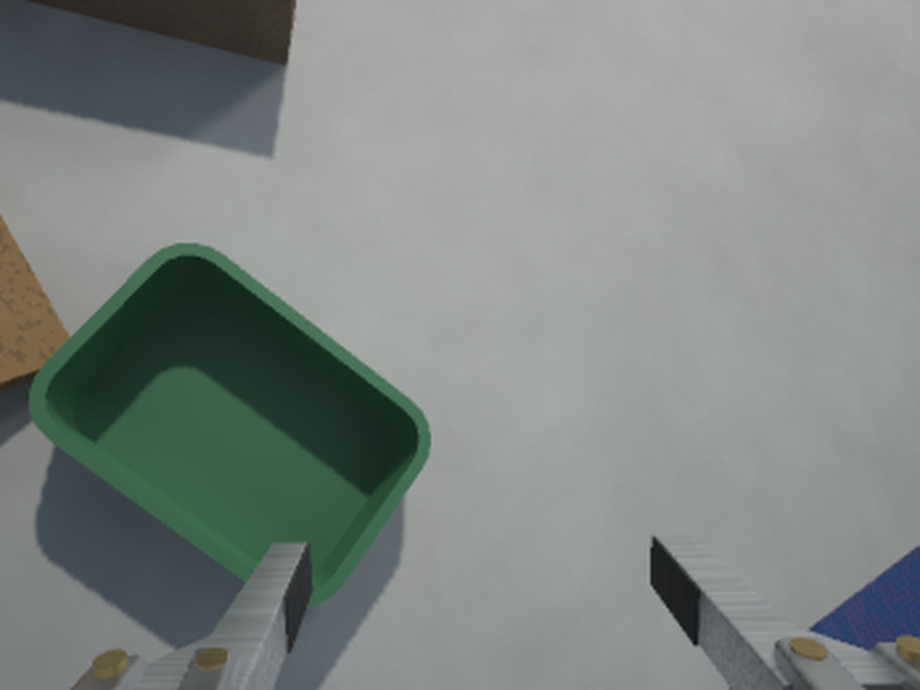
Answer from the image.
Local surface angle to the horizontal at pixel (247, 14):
90°
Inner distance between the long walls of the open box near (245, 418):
6.7 cm
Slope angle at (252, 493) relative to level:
0°
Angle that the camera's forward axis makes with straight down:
24°
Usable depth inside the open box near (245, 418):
3.0 cm
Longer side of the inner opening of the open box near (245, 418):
10.2 cm
